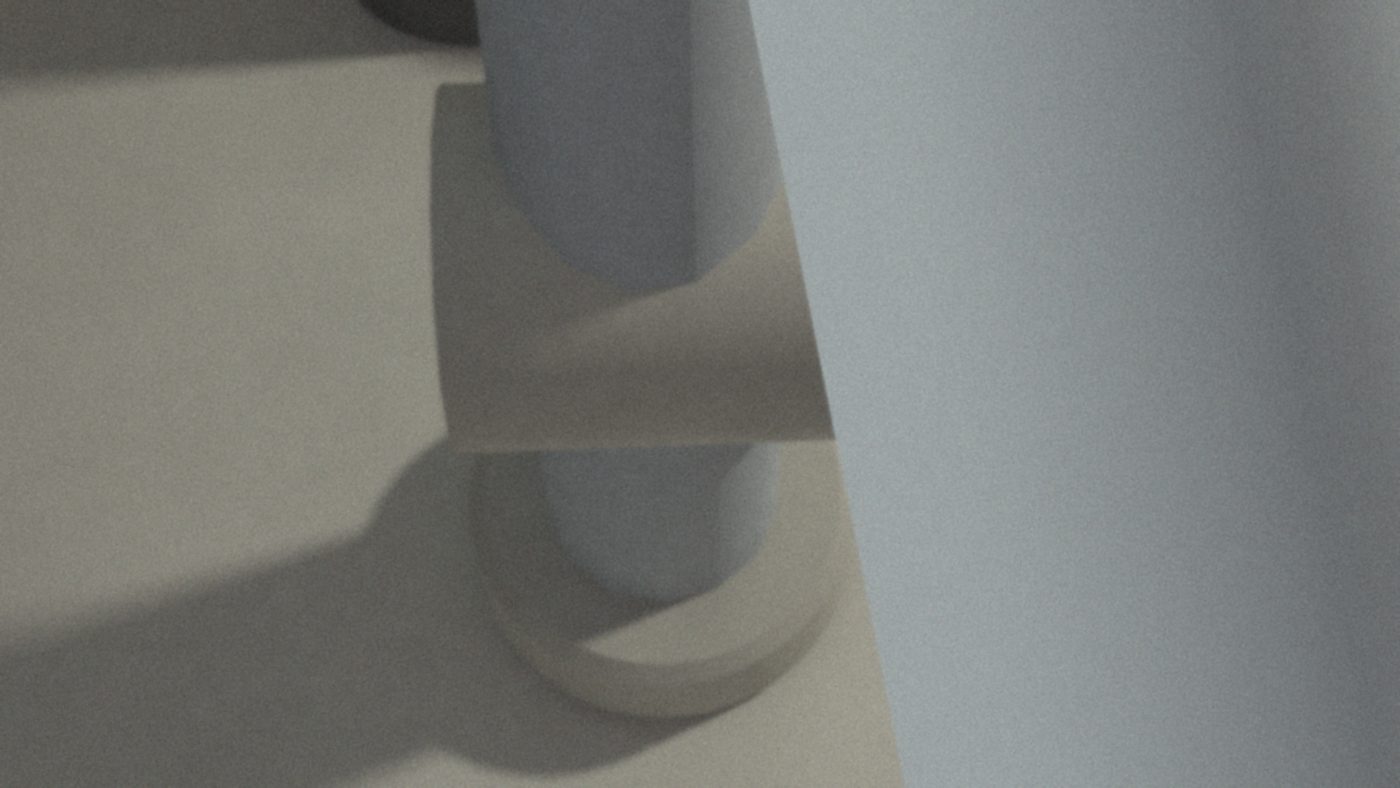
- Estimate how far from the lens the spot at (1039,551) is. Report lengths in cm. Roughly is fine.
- 16 centimetres
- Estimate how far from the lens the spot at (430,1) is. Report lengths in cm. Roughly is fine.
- 64 centimetres
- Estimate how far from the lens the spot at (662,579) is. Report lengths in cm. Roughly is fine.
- 55 centimetres
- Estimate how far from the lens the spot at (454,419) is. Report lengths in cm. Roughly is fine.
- 44 centimetres
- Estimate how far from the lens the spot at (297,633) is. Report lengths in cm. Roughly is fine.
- 59 centimetres
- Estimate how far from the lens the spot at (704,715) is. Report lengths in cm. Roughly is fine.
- 59 centimetres
